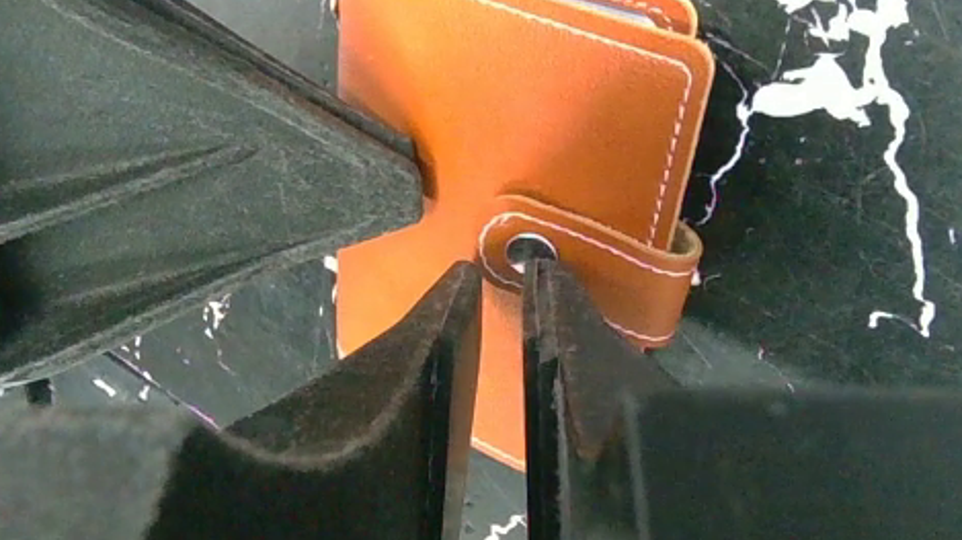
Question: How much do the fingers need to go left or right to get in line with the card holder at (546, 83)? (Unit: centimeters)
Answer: right by 0.9 cm

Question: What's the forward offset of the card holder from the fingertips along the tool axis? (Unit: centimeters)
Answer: 1.8 cm

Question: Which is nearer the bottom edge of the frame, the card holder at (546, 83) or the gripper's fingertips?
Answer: the gripper's fingertips

